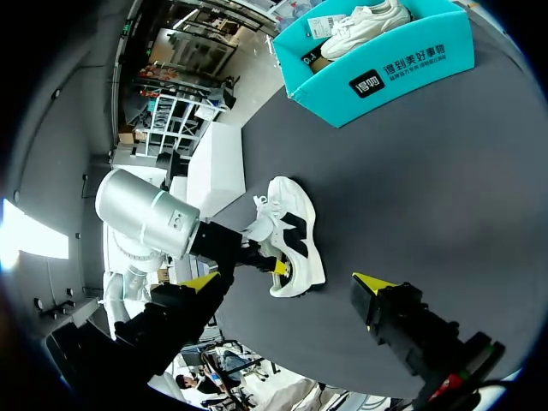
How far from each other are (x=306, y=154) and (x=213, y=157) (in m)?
0.346

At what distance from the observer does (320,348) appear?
0.369 m

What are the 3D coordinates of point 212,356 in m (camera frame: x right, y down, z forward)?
(-1.914, 3.765, 3.200)

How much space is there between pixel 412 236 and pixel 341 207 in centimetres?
16.0

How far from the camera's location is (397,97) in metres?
0.261

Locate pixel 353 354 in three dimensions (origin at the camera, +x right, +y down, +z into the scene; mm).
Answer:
(156, 337, 302)

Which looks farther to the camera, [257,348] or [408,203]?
[257,348]

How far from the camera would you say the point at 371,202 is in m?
0.317

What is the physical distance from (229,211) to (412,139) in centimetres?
70.5

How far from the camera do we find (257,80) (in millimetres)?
2252

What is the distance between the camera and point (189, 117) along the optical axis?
3.472m

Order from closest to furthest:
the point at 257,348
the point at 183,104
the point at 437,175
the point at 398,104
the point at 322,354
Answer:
the point at 437,175 < the point at 398,104 < the point at 322,354 < the point at 257,348 < the point at 183,104

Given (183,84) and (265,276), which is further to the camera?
(183,84)

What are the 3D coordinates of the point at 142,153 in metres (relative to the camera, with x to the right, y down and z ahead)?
(-3.873, -1.532, 3.492)

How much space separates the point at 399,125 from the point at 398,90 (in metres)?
0.075

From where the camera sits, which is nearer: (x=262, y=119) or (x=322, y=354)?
(x=322, y=354)

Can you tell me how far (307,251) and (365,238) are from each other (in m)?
0.124

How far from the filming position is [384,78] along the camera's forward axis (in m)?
0.217

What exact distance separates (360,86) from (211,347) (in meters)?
2.676

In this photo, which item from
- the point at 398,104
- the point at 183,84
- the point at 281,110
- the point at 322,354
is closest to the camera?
the point at 398,104

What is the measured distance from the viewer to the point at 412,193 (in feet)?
0.847

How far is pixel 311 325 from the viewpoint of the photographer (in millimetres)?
401

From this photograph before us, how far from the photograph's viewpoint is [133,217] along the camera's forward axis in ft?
0.641
